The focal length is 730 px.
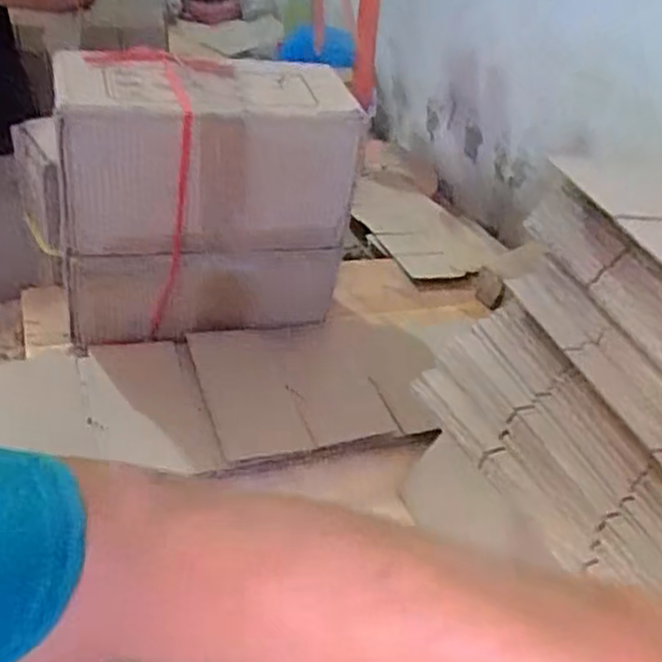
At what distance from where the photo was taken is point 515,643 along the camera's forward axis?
241mm

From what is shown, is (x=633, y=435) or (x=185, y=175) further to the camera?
(x=185, y=175)

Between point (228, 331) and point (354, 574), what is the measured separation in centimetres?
52.9

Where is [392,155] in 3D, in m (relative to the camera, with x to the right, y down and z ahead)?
(0.113, -0.325, 1.361)

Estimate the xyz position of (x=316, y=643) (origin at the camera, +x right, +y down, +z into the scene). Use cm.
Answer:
(-0.5, 10.9, 25.6)

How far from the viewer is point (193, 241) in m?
0.716

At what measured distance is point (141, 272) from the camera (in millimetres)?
712

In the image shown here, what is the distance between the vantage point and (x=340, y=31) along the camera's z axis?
55.78 inches

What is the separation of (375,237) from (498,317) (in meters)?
0.503

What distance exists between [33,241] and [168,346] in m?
0.243

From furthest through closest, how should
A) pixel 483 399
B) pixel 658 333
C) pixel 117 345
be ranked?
pixel 117 345 → pixel 483 399 → pixel 658 333

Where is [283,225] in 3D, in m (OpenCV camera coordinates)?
(-0.048, -0.106, 0.741)

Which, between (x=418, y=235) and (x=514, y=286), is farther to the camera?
(x=418, y=235)

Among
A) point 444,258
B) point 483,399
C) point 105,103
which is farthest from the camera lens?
point 444,258

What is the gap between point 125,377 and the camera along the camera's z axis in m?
0.725

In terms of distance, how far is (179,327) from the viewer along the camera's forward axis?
760 mm

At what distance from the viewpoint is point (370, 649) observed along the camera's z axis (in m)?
0.251

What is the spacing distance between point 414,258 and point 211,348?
1.391 ft

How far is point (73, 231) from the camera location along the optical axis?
25.80 inches

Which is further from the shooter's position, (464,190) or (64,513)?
(464,190)

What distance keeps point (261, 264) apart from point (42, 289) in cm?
27.2

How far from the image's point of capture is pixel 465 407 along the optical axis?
55.0 cm

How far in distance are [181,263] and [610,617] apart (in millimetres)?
558
